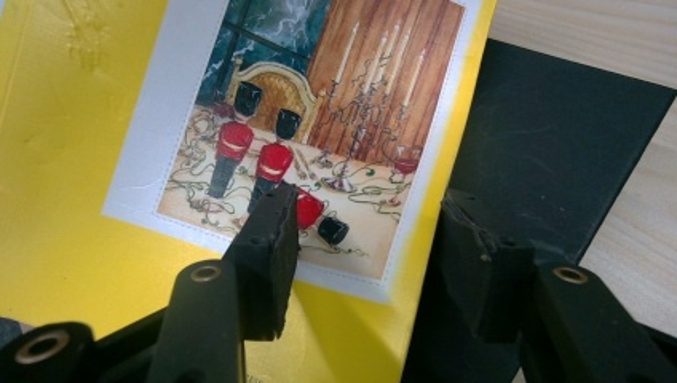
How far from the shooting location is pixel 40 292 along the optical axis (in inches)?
4.36

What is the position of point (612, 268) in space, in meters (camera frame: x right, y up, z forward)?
(0.107, -0.030, 0.134)

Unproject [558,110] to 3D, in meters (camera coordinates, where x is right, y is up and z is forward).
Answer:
(0.082, 0.030, 0.128)

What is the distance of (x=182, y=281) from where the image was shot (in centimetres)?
6.5

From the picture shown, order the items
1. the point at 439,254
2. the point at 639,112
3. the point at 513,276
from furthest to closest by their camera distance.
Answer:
1. the point at 639,112
2. the point at 439,254
3. the point at 513,276

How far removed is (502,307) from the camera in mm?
71

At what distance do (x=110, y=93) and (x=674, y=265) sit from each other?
22.1cm

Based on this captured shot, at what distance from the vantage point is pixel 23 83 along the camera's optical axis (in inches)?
5.09

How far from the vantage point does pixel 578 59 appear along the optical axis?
0.606 feet

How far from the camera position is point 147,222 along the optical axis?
117 mm

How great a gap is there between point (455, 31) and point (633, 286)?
116 millimetres

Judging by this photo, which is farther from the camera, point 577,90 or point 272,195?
point 577,90

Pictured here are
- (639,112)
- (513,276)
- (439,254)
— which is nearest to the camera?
(513,276)

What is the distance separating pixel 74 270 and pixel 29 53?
3.36 inches

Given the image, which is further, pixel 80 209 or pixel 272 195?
pixel 80 209

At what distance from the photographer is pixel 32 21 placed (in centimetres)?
13.2

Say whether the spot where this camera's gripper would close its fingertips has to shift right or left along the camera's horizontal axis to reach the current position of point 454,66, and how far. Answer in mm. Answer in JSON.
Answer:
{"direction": "right", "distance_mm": 28}

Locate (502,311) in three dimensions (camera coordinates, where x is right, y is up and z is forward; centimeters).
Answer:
(3.4, -2.5, 7.1)

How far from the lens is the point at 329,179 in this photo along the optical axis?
0.352 feet

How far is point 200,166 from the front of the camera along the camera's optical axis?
119 mm

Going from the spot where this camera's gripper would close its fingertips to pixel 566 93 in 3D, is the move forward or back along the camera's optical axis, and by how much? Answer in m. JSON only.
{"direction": "forward", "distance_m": 0.018}

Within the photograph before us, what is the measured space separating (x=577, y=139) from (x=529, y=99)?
23mm

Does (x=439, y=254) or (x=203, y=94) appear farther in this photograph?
(x=203, y=94)

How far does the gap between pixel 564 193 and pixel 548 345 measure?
67 millimetres

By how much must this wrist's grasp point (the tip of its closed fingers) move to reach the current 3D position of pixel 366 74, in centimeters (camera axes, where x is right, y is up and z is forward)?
(0.1, 4.8, 0.3)

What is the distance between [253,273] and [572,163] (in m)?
0.11

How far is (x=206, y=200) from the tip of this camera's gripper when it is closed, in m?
0.05
